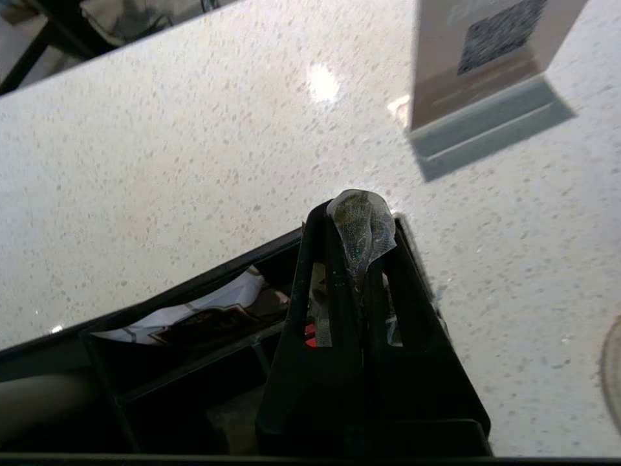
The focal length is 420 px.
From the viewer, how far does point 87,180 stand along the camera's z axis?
33.2 centimetres

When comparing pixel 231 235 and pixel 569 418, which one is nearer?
pixel 569 418

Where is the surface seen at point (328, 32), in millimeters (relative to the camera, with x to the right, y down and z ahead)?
(13, -152, 321)

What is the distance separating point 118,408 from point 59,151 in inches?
9.13

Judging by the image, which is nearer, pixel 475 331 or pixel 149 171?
pixel 475 331

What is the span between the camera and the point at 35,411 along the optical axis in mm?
194

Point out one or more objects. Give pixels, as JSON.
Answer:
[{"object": "tea bag", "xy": [363, 222]}]

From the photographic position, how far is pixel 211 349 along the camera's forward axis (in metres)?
0.227

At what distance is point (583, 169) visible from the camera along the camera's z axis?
0.273 m

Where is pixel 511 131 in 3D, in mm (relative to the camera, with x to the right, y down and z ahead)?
(136, -69, 286)

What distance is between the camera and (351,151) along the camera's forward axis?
0.983 ft

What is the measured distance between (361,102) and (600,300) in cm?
20.3

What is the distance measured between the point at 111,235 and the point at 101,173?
0.051m

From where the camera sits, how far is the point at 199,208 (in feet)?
1.021

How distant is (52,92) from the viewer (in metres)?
0.354

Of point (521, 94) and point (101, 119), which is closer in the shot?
point (521, 94)

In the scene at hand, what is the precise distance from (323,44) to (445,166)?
0.131 metres

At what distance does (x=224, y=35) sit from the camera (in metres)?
0.336
